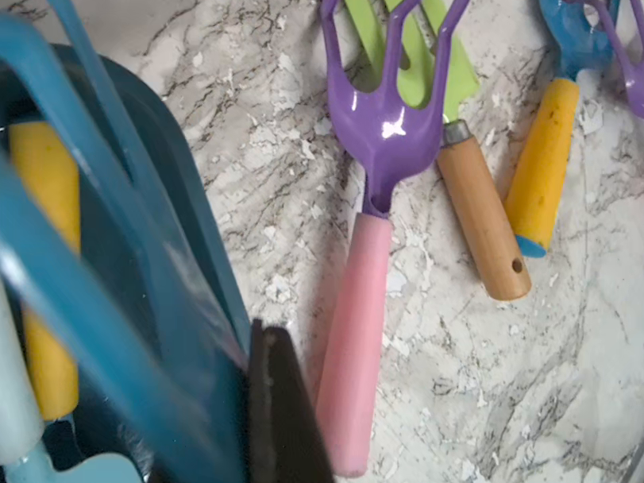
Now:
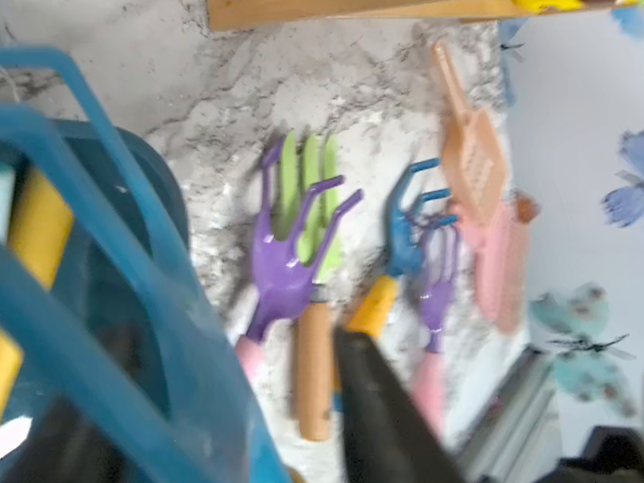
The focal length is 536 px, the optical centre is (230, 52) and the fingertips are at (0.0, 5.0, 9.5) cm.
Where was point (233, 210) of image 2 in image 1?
[302, 81]
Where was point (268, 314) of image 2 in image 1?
[387, 181]
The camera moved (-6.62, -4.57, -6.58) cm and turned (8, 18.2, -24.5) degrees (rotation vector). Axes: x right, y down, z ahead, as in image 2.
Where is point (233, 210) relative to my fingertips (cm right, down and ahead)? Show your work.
Same point in image 1: (302, 81)
Lens distortion: small
With the camera's turn undone = (302, 81) rotated by (-8, -18.2, 24.5) degrees = (99, 148)
Disparity in x = 99 - 233 = -134 px
Pixels from centre = 99 - 230 = -131 px
Depth = (focal length × move right - pixels from centre × move ahead) / disparity = (536 × (-6.62) - (-131) × (-6.58)) / (-134) = (-3548.32 - 861.98) / (-134) = -4410.3 / (-134) = 32.9 cm
Right of the camera ≈ 0.2 cm
Down from the camera ≈ 9.0 cm
Offset = (right, down, depth) - fingertips = (0.2, 9.0, 32.9) - (0.0, 5.0, 9.5) = (0.2, 4.0, 23.4) cm
Would the fingertips close on that exact spot? no
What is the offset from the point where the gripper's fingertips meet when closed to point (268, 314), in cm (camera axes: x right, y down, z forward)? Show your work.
Same point in image 1: (387, 181)
Lens distortion: small
With the camera's turn undone = (387, 181) rotated by (-8, -18.2, 24.5) degrees = (136, 277)
Disparity in x = 136 - 268 = -132 px
Pixels from centre = 136 - 230 = -94 px
Depth = (focal length × move right - pixels from centre × move ahead) / disparity = (536 × (-6.62) - (-94) × (-6.58)) / (-132) = (-3548.32 - 618.52) / (-132) = -4166.84 / (-132) = 31.6 cm
Right of the camera ≈ 2.3 cm
Down from the camera ≈ 14.5 cm
Offset = (right, down, depth) - fingertips = (2.3, 14.5, 31.6) - (0.0, 5.0, 9.5) = (2.3, 9.5, 22.1) cm
Would the fingertips close on that exact spot? no
